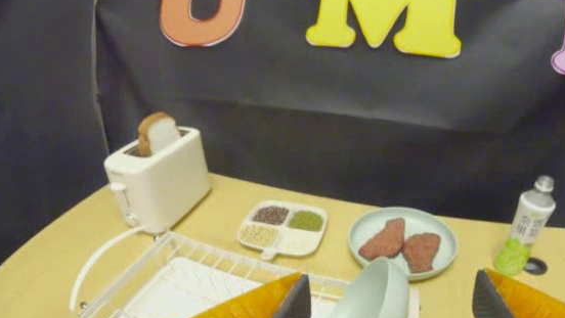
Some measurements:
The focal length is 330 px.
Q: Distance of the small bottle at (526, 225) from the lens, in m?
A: 0.41 m.
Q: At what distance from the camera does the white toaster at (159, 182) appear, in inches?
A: 24 in.
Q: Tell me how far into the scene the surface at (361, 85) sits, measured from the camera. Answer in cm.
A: 69 cm.
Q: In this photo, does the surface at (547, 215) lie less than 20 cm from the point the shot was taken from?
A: No.
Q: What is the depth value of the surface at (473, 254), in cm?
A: 53 cm.
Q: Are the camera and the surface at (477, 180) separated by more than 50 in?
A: No.
